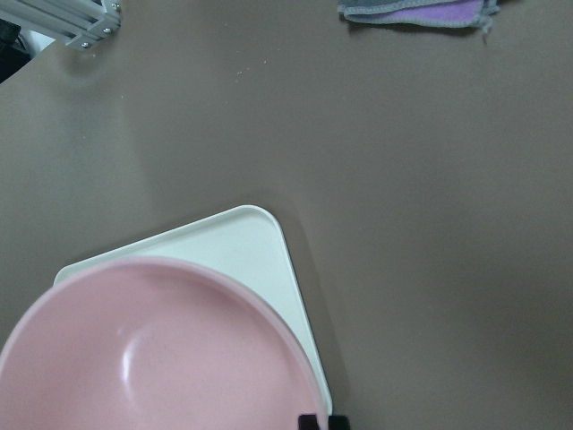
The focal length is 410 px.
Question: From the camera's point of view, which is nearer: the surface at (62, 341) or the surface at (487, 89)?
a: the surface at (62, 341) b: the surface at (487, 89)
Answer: a

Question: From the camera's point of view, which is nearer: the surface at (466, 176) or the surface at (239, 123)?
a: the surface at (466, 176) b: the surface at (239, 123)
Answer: a

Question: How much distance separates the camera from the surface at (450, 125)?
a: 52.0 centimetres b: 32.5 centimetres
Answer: b

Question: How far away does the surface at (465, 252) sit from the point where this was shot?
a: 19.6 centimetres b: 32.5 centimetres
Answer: b

